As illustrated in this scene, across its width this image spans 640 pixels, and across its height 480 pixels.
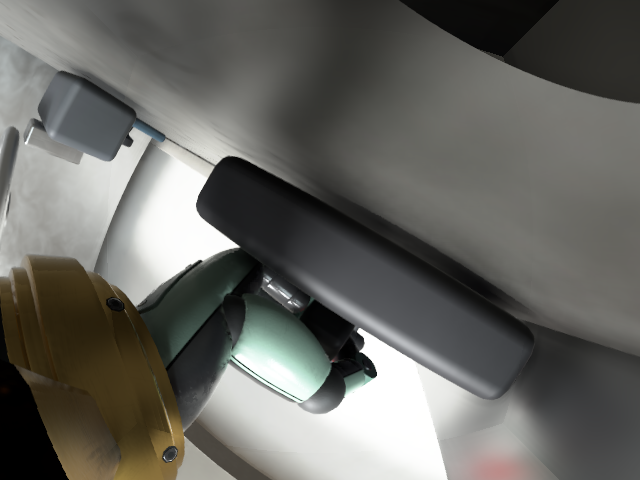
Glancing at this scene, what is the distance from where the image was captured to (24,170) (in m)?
0.301

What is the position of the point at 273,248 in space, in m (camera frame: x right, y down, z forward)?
(-0.015, 0.003, 0.087)

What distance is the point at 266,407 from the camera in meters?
0.632

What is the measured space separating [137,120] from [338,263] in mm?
404

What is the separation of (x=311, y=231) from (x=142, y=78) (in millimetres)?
83

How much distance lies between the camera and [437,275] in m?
0.076

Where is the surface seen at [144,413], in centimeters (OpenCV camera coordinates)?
(-2.9, 2.9, 3.2)

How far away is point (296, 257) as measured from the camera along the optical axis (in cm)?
8.5

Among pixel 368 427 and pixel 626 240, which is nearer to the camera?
pixel 626 240

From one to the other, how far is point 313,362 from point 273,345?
0.014 meters

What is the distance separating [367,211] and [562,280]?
0.067 meters

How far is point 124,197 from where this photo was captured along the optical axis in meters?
0.861

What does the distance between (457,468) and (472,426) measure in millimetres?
20

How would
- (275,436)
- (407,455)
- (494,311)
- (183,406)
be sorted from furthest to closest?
(275,436) → (407,455) → (494,311) → (183,406)

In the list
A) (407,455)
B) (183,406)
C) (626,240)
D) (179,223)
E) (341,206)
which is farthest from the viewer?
(179,223)

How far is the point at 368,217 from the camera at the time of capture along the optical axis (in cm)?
10.4

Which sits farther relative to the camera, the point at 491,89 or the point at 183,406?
the point at 183,406

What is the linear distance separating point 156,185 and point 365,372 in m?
0.960

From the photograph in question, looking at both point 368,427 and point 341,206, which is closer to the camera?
point 341,206

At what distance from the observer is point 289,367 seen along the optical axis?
0.073 metres

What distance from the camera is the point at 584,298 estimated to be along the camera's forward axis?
0.106 ft

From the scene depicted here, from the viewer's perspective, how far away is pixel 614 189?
0.012 meters

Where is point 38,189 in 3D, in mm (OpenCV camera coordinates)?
(-608, -109, 351)
